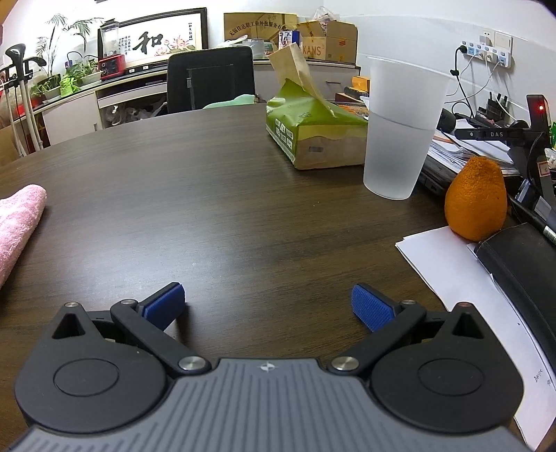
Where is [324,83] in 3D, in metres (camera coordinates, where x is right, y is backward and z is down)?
(0.347, -1.450, -0.914)

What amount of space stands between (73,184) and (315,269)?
324 millimetres

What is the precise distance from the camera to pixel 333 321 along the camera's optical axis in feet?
0.455

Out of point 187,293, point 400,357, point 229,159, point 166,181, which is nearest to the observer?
point 400,357

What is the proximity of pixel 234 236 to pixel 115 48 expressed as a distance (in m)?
1.899

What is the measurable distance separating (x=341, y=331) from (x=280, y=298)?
0.042 m

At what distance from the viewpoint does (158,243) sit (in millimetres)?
189

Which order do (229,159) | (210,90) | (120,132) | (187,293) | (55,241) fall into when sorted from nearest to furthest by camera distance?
(187,293) < (55,241) < (229,159) < (120,132) < (210,90)

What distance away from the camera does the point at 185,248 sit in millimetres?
185

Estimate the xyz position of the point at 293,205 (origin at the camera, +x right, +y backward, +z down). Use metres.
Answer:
(0.020, -0.228, -0.019)

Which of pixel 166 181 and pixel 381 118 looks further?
pixel 166 181

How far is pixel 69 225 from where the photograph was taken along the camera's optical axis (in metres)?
0.205

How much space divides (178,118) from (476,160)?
1.630 ft

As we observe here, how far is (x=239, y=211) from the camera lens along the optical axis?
220 millimetres

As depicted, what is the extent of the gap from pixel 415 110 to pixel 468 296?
0.501 feet

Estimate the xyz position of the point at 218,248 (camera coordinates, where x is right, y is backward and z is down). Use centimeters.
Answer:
(-3.7, -18.5, 1.6)

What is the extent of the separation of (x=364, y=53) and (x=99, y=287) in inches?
72.43

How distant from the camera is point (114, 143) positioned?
37.8cm

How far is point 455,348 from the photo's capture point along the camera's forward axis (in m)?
0.051

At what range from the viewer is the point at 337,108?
0.893 feet

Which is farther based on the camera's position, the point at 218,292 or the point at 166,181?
the point at 166,181

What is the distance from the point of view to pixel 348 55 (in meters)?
1.425

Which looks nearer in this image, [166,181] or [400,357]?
[400,357]
